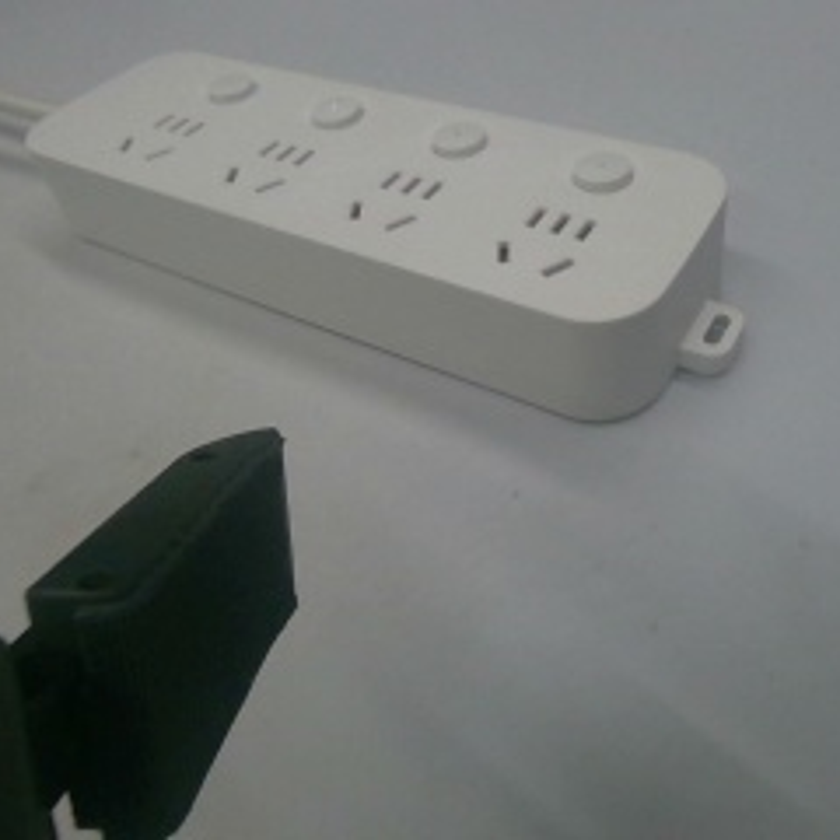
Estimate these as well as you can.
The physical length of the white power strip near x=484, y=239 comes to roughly 19.7 centimetres.
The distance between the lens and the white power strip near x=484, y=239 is 17.2 centimetres.
